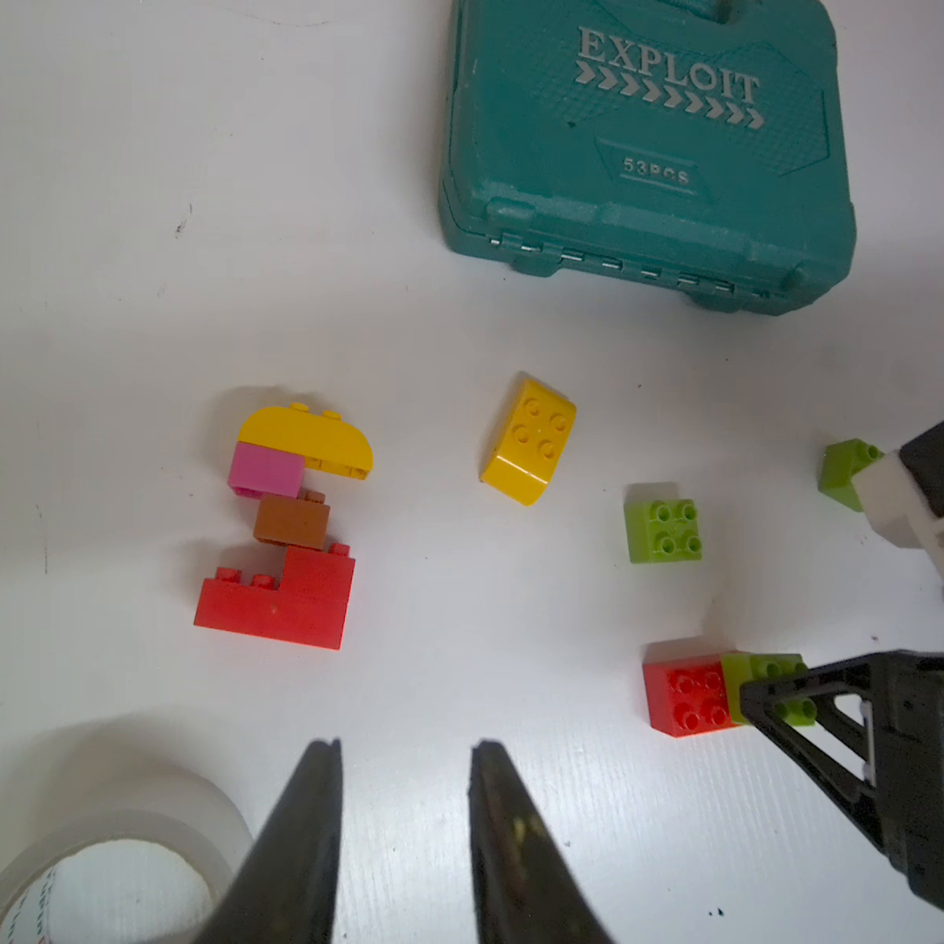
Question: Which sideways nudge to the green brick at (658, 522) is the risky one with the curved yellow brick at (333, 447) nearby, left or right from the camera's view?
Answer: left

Question: Which way would a fan aimed from the curved yellow brick at (333, 447) at the green brick at (658, 522) push the air, right or left as seen by the camera?
Answer: right

